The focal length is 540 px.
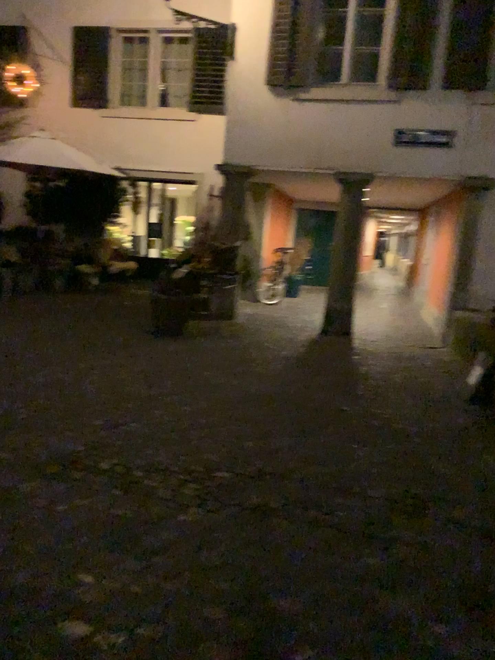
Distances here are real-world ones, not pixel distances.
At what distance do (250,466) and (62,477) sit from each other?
3.41 feet

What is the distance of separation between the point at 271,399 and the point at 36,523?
2.44 meters

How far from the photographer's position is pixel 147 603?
6.27ft

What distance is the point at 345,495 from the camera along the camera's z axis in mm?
2943

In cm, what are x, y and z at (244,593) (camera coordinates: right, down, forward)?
(-1, 101, 203)

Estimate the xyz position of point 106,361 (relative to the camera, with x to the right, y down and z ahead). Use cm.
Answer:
(-129, 35, 499)

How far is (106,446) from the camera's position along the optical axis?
10.4 feet

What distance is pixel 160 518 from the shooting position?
248cm

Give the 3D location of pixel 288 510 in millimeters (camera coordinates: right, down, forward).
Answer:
(210, 931, 2703)

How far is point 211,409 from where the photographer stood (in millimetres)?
4047

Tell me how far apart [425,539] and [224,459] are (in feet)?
3.91

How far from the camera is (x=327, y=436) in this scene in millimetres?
3822

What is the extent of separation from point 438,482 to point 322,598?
1470mm

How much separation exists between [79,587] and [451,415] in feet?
11.5

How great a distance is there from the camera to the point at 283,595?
2037 millimetres

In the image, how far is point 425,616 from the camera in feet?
6.63

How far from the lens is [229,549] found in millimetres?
2303
